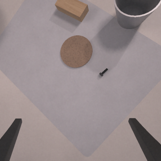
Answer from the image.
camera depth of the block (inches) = 13.9
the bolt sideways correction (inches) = 3.4 to the right
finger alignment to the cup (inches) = 6.3 to the right, then 3.3 up
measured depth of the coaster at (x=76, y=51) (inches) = 14.4
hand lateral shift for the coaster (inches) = 0.8 to the right
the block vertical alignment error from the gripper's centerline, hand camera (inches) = 3.4 up
